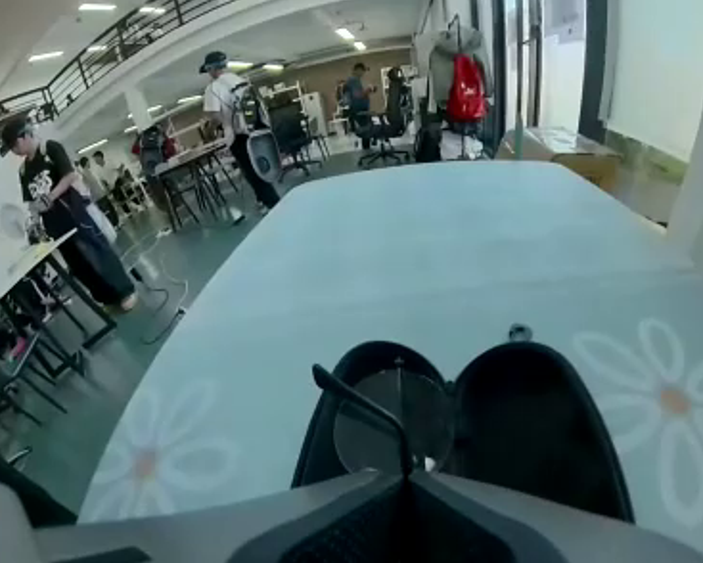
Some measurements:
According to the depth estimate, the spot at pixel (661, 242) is twenty-three centimetres from the camera.
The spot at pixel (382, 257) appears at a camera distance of thirty-one centimetres.
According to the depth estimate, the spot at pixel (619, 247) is twenty-four centimetres from the camera.
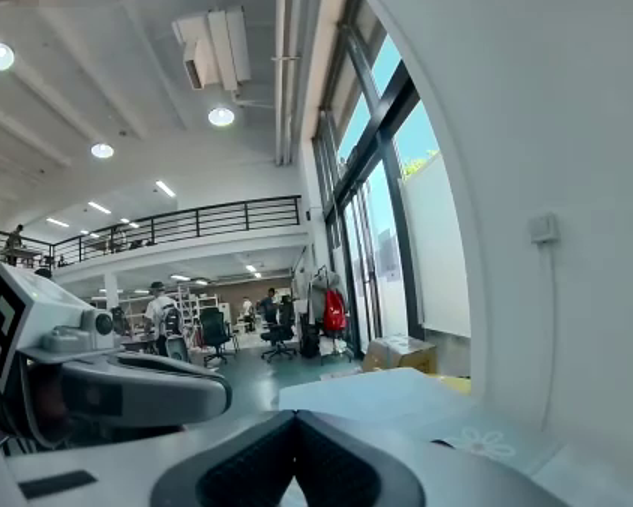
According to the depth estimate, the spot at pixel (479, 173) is eighty-three centimetres from the camera.
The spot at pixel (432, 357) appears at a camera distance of one hundred twenty-eight centimetres.
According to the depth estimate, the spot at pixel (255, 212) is five hundred forty-one centimetres from the camera.
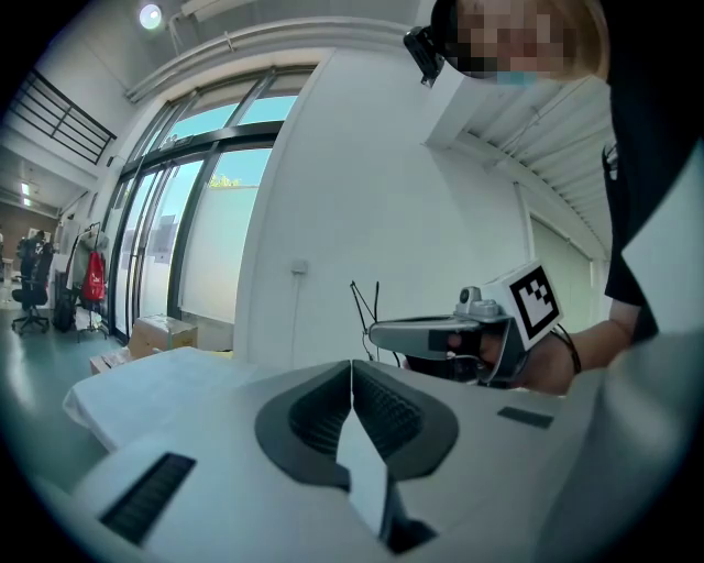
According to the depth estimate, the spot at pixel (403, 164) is one hundred five centimetres from the camera.
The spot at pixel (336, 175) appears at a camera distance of one hundred one centimetres.
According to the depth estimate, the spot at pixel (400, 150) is one hundred six centimetres from the camera.
